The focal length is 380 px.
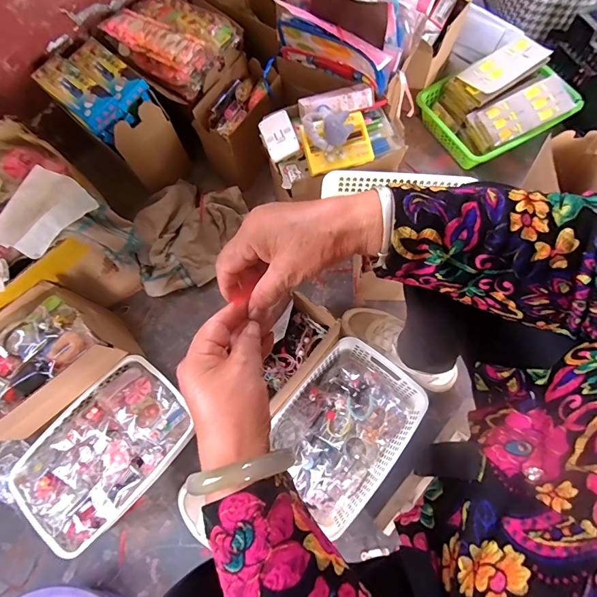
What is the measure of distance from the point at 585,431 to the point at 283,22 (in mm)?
764

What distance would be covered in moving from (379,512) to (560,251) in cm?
58.8

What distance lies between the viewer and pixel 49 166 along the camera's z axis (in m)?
0.674

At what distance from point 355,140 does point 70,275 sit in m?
0.552

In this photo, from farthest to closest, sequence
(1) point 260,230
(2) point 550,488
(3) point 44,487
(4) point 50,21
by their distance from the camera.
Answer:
(4) point 50,21 → (3) point 44,487 → (1) point 260,230 → (2) point 550,488

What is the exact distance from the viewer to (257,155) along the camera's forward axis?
0.847m

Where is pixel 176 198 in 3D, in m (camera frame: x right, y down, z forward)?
(-0.272, -0.222, 0.854)

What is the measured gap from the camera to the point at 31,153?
0.693 meters

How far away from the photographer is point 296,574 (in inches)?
9.00

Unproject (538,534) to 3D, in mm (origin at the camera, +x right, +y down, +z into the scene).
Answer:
(129, 126, 205)

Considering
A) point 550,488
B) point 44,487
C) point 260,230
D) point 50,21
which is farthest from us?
point 50,21

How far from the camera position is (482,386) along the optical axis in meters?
0.410

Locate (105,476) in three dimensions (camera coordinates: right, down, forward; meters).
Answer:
(-0.322, 0.297, 0.639)

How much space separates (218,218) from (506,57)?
29.79 inches

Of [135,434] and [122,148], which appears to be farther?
[122,148]

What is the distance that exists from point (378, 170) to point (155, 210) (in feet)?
1.556

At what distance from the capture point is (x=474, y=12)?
1010mm

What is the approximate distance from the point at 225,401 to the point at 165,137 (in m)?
0.757

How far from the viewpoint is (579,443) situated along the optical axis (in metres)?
0.216

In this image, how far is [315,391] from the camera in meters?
0.726

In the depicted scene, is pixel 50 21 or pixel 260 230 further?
pixel 50 21

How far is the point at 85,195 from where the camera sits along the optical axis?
0.638 m

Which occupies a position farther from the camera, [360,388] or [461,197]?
[360,388]
